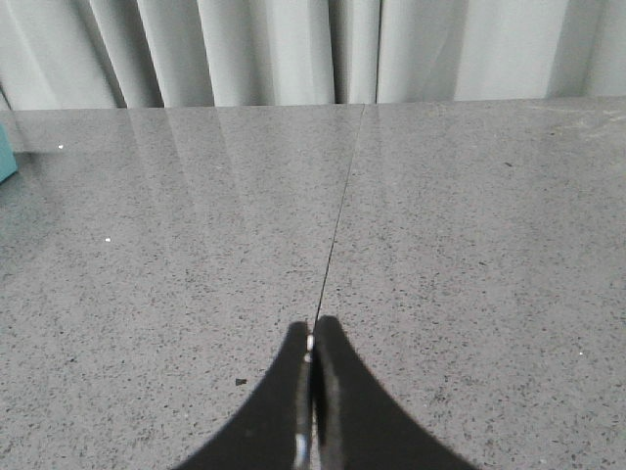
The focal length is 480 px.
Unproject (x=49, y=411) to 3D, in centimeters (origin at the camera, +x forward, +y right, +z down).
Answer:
(30.7, -16.4, 11.8)

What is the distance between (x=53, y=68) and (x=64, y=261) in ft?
1.486

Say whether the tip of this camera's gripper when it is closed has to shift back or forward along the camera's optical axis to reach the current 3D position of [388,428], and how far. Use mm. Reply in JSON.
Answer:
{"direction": "back", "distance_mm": 47}

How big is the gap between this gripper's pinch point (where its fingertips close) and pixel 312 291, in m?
0.261

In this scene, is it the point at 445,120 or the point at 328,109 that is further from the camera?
the point at 328,109

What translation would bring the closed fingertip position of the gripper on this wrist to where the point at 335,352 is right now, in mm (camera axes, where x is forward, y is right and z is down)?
(-22, 2, -7)

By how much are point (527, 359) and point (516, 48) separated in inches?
18.51

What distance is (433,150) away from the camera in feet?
1.820

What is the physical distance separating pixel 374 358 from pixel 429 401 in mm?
45

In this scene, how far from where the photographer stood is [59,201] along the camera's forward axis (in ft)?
1.753

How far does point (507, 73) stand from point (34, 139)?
2.175 ft

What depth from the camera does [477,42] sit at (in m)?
0.644

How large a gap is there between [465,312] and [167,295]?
0.229 meters

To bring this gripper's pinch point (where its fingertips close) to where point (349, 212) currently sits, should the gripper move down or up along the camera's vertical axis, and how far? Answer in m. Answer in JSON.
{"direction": "up", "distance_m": 0.042}

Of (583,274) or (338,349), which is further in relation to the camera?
(583,274)

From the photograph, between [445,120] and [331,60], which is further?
[331,60]

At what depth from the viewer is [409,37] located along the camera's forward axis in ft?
2.089

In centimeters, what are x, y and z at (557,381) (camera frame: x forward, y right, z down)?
(29.1, 14.8, 9.4)

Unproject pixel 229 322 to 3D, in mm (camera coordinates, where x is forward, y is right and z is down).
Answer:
(356, -60, 73)

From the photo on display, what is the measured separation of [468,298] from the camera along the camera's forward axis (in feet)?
1.164

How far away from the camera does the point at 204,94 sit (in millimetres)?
779

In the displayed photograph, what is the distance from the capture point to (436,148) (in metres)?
0.558

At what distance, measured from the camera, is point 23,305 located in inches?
15.52

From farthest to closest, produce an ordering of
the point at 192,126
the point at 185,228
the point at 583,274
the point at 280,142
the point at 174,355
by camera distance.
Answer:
the point at 192,126 > the point at 280,142 > the point at 185,228 > the point at 583,274 > the point at 174,355

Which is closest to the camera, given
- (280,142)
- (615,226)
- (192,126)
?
(615,226)

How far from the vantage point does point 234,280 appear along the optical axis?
39.6 cm

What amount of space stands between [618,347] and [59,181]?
1.888ft
